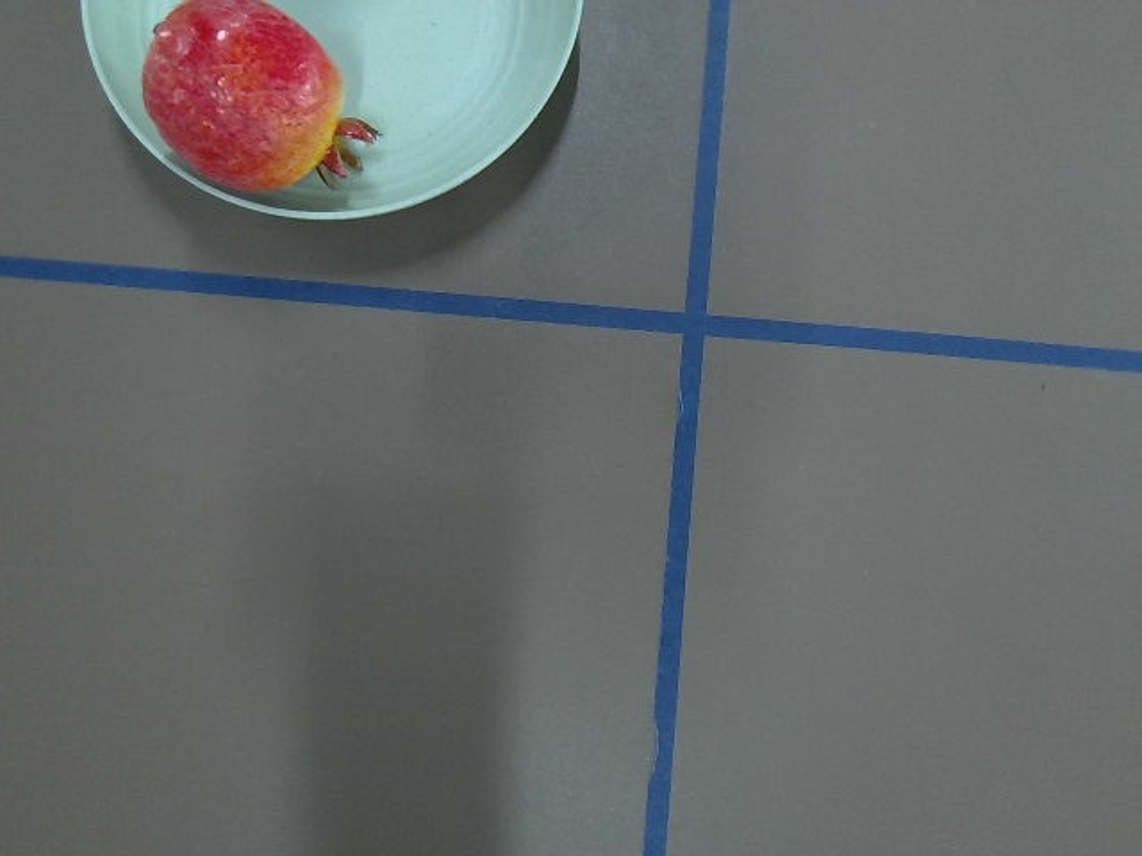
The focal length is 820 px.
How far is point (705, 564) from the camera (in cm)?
38.3
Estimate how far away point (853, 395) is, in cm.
38.8
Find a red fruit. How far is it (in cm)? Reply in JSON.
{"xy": [243, 93], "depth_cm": 31.7}
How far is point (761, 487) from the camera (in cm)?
38.6
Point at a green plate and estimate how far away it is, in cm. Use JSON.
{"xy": [454, 75], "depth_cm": 39.0}
